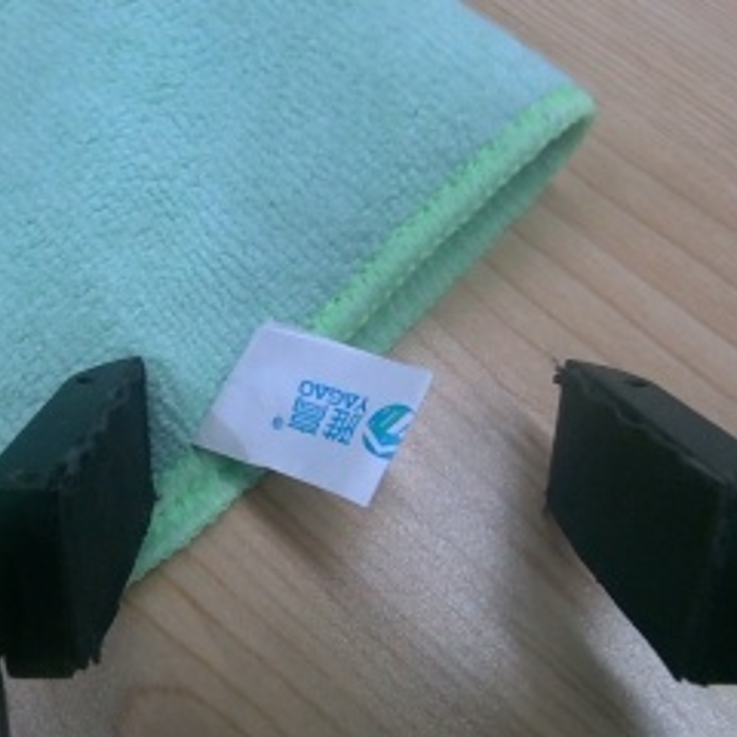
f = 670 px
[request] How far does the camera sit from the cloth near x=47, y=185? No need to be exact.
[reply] The cloth near x=47, y=185 appears at a camera distance of 4 inches.
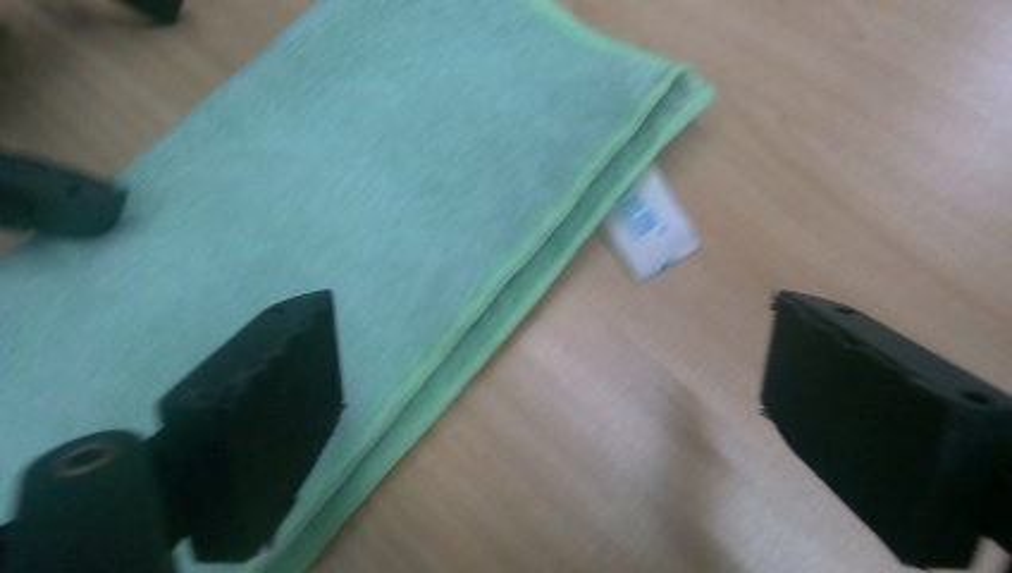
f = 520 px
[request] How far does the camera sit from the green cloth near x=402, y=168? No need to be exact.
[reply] The green cloth near x=402, y=168 appears at a camera distance of 6 inches.
